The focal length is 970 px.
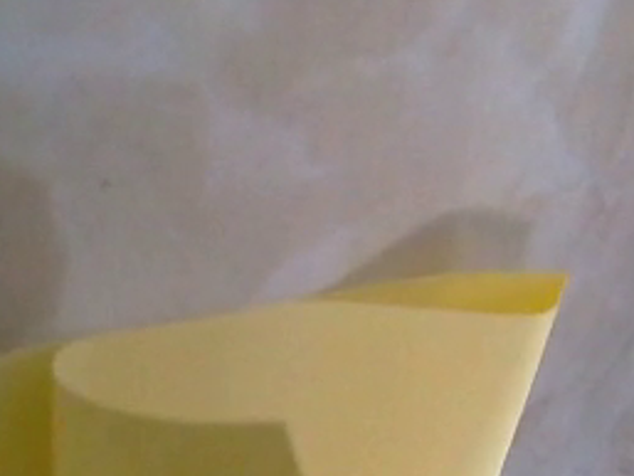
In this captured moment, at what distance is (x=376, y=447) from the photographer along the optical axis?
97 mm

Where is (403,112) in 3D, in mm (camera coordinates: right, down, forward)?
(7, -11, 87)

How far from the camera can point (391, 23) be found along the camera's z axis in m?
0.081

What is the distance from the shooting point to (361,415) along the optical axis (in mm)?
94

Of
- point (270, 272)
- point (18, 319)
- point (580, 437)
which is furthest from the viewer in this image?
point (580, 437)

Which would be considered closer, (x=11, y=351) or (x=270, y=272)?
(x=11, y=351)

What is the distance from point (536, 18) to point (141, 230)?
0.182 feet

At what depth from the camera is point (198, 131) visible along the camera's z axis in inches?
2.61

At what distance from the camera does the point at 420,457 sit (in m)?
0.106

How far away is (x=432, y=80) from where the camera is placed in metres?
0.090

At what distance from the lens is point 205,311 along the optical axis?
2.84 inches

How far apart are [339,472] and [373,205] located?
2.6cm

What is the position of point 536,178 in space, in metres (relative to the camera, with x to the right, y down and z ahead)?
(0.025, -0.007, 0.117)

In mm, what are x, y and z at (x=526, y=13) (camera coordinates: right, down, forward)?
(21, -22, 101)

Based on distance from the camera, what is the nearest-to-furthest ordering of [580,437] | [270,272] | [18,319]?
[18,319]
[270,272]
[580,437]

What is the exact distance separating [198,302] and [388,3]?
0.028 metres

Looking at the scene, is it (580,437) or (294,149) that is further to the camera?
(580,437)

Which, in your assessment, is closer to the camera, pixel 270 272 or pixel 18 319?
pixel 18 319

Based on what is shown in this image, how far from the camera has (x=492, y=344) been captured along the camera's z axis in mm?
111

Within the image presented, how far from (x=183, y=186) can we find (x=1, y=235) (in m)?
0.015

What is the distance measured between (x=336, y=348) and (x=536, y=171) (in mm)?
41

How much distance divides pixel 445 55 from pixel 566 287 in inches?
2.29

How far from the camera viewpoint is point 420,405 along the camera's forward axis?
102 millimetres
